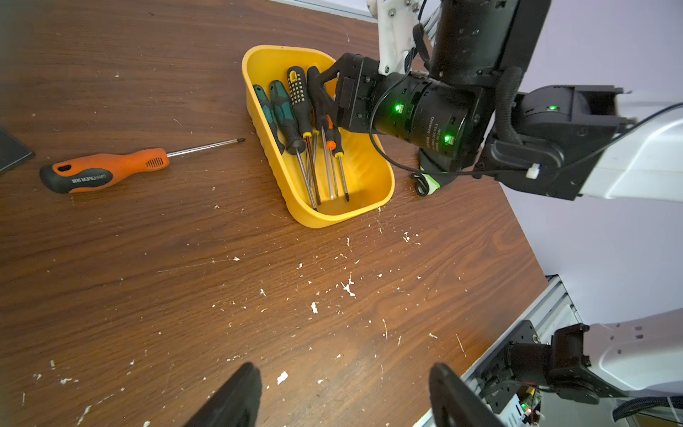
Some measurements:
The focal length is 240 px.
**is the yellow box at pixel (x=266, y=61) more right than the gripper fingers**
no

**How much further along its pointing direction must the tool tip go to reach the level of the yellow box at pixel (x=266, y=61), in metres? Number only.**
0.333

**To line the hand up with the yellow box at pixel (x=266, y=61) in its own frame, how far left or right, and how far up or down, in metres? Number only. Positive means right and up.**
(-0.104, 0.134)

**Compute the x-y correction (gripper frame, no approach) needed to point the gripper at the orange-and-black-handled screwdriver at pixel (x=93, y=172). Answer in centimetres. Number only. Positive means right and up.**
(-24.2, 3.0)

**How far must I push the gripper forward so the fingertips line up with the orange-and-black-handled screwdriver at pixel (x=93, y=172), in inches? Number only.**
6.7

